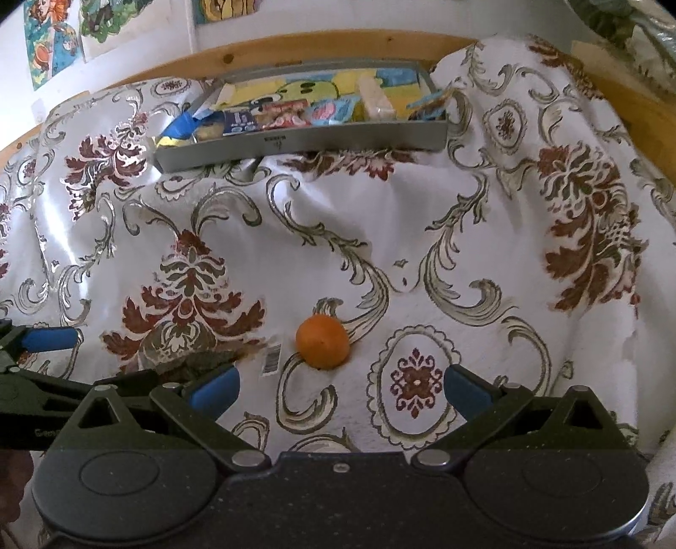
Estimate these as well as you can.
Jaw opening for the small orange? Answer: ~3.5 centimetres
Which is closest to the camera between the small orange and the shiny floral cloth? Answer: The small orange
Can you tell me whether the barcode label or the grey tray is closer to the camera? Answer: The barcode label
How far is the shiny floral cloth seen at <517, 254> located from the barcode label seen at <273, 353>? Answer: ~21.5 centimetres
